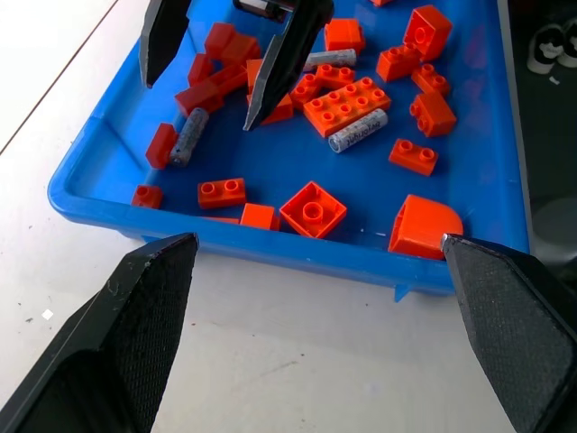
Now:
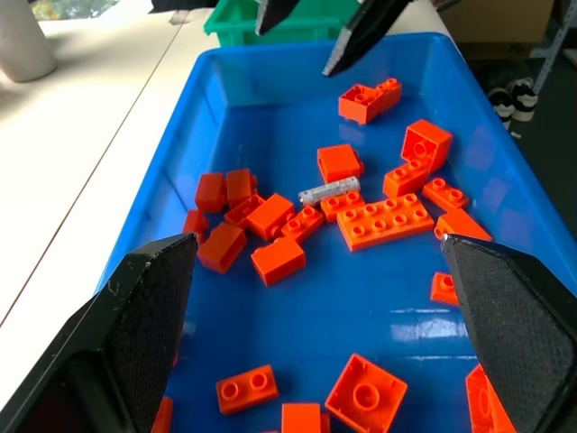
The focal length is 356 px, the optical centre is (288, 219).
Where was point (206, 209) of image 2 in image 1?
[212, 54]
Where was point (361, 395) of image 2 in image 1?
[309, 210]
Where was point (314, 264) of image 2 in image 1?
[299, 116]
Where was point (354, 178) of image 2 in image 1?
[353, 50]
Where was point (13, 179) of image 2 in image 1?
[38, 0]
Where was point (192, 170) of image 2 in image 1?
[206, 18]
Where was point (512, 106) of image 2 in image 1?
[561, 48]
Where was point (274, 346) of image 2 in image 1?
[250, 170]
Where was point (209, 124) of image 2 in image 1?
out of view
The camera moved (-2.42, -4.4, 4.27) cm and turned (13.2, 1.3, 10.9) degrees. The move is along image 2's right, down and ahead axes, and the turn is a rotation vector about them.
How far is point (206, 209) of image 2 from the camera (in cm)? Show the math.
In image 1: (212, 54)
Lens distortion: small
Without the rotation = (212, 54) rotated by (-13.2, -1.3, -10.9) degrees = (189, 161)
Shift in y = 161 - 209 = -48 px
Pixels from centre = 161 - 219 = -58 px
Depth = (focal length · move down - pixels from centre · move ahead) / shift = (356 · (-4.4) - (-58) · 4.27) / (-48) = (-1566.4 - (-247.66)) / (-48) = -1318.74 / (-48) = 27.5 cm
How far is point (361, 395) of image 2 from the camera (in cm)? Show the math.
In image 1: (309, 210)
Lens distortion: small
Without the rotation = (309, 210) rotated by (-13.2, -1.3, -10.9) degrees = (307, 289)
Shift in y = 289 - 395 = -106 px
Pixels from centre = 289 - 219 = 70 px
Depth = (focal length · move down - pixels from centre · move ahead) / shift = (356 · (-4.4) - 70 · 4.27) / (-106) = (-1566.4 - 298.9) / (-106) = -1865.3 / (-106) = 17.6 cm
